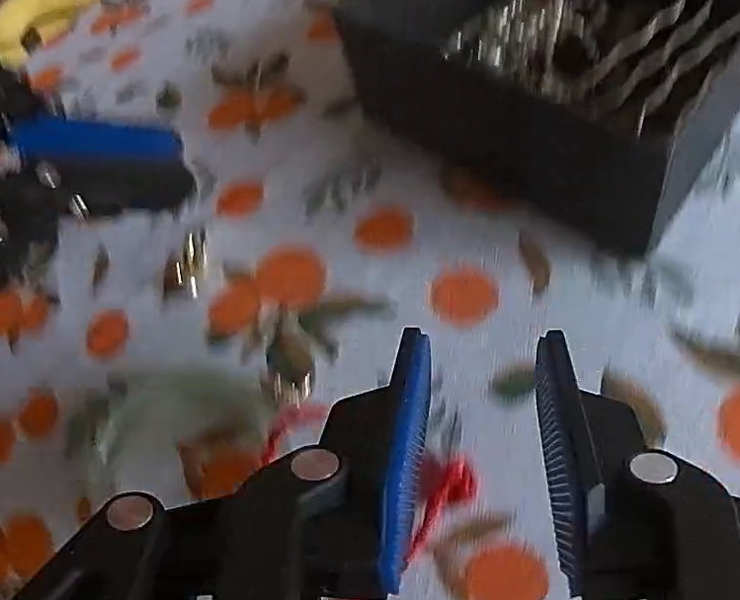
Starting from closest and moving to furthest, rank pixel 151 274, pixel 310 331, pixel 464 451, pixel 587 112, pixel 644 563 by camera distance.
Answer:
pixel 644 563
pixel 587 112
pixel 464 451
pixel 310 331
pixel 151 274

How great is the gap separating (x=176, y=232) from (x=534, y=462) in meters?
0.158

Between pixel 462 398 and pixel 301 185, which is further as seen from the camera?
pixel 301 185

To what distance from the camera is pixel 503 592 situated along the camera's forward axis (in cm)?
14.4

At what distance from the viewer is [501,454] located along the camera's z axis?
16.3 cm

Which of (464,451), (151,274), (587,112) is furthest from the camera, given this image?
(151,274)

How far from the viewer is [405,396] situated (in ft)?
0.326

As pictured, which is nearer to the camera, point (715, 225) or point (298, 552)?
point (298, 552)

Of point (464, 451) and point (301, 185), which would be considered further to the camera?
point (301, 185)

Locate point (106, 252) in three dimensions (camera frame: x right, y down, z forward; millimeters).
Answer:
(-111, -16, 237)

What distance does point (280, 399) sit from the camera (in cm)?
18.7

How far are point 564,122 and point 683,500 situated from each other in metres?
0.111

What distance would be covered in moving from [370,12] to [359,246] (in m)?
0.084

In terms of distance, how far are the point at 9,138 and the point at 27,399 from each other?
0.099m

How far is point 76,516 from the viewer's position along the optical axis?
0.597ft

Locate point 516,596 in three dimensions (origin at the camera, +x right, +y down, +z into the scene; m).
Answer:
(0.034, 0.079, 0.142)

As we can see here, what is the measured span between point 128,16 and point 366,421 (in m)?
0.355

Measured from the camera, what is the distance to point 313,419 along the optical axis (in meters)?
0.181

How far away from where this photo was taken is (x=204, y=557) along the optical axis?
2.85 inches

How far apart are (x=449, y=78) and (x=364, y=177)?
6.1 centimetres

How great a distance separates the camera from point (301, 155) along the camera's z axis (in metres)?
0.238

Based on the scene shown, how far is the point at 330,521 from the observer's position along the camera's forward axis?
0.077 meters

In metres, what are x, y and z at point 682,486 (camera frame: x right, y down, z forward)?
(0.041, 0.027, 0.073)
